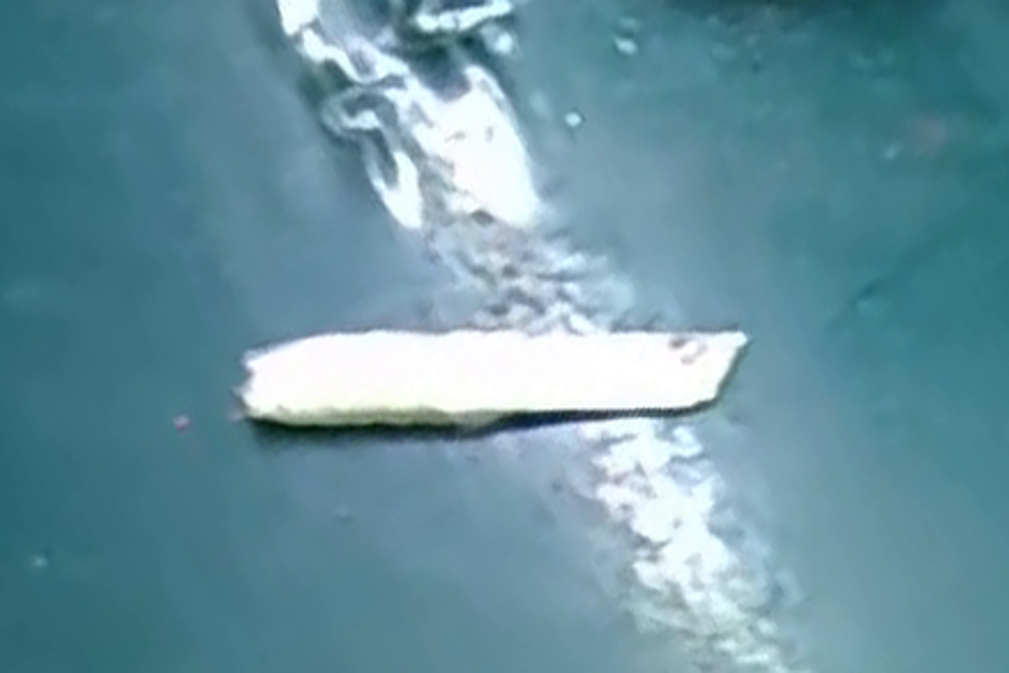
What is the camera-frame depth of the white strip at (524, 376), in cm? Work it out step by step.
Edge pixels: (241, 380), (727, 380)
Physical span across the line of sight ≈ 10.5 cm
Span in the image = 727 − 241 = 486 px
Focal length ≈ 1820 px
Depth = focal length × physical span ÷ span in the image = 1820 × 10.5 ÷ 486 = 39.3 cm
